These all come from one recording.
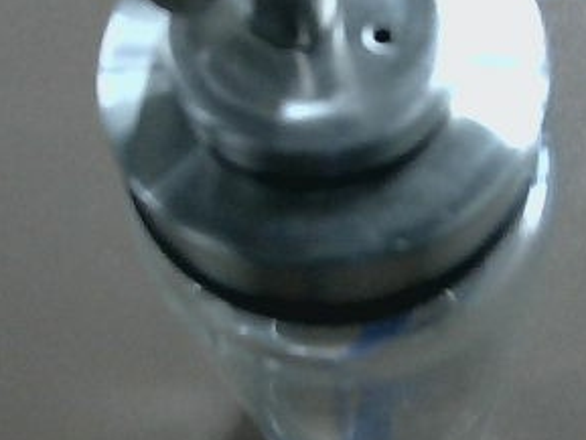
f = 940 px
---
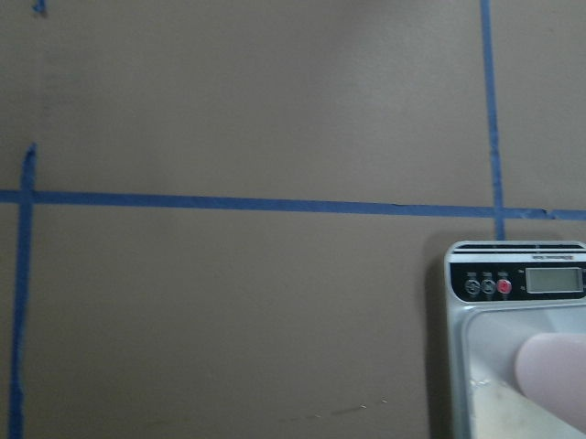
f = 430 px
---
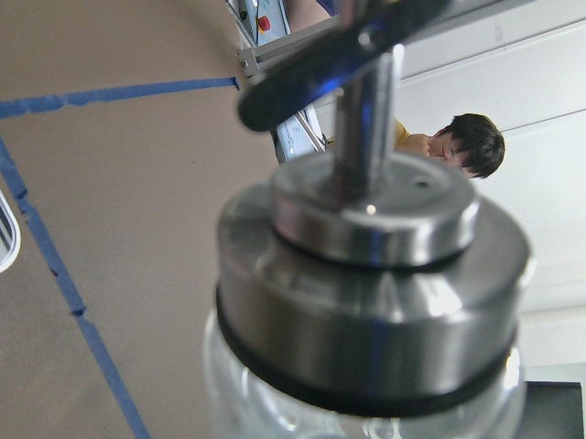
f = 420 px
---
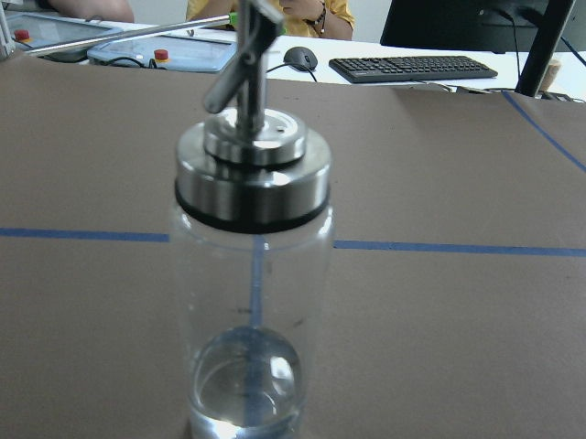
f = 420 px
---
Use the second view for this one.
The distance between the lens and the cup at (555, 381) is 29.5cm.
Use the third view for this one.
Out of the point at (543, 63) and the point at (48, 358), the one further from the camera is the point at (543, 63).
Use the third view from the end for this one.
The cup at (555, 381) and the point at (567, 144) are 23.7cm apart.
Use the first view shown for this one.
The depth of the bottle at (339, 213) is 10.0cm.
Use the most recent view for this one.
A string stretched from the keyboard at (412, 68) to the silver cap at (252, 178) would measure 106.5cm.
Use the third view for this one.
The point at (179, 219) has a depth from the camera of 37.4cm.
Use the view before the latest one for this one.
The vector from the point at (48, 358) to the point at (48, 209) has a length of 8.7cm.
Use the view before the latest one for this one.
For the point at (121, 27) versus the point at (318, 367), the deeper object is the point at (121, 27).
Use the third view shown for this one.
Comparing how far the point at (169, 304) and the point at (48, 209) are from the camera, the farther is the point at (169, 304).
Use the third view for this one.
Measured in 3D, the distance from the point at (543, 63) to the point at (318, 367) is 238.7cm.
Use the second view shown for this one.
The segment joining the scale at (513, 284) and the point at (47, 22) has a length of 44.5cm.
